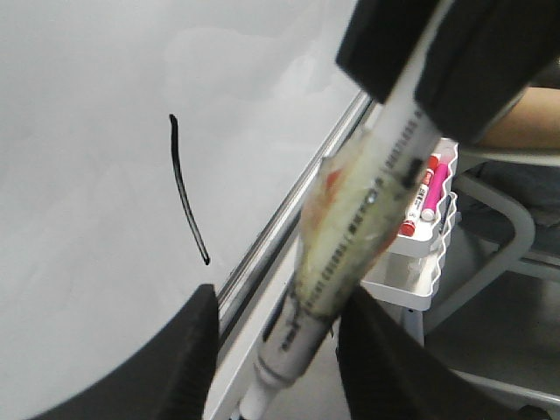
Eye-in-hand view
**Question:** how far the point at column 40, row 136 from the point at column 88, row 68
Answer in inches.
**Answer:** 1.2 inches

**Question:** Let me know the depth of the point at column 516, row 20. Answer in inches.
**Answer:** 3.1 inches

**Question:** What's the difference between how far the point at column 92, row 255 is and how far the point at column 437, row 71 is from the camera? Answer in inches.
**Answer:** 3.5 inches

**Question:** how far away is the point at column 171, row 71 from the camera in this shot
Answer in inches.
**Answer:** 7.8 inches

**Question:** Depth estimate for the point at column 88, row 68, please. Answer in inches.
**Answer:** 6.3 inches

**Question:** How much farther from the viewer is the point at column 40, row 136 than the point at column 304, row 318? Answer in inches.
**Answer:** 1.6 inches

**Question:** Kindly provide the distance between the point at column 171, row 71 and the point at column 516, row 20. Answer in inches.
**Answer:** 6.0 inches

